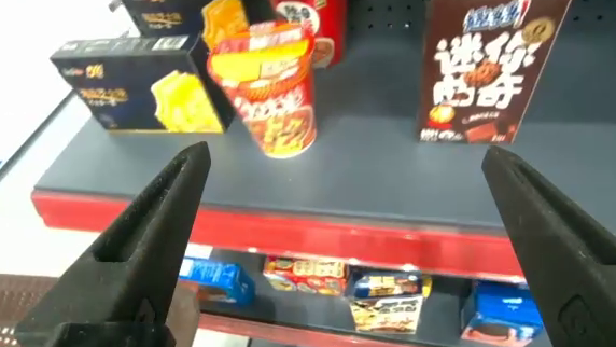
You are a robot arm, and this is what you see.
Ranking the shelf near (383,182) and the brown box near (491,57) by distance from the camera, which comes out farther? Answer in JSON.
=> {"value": "shelf"}
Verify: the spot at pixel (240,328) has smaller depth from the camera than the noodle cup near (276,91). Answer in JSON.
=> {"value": false}
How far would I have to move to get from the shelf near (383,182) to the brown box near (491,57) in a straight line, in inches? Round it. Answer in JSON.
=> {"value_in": 5}
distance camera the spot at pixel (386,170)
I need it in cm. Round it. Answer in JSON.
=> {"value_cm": 34}
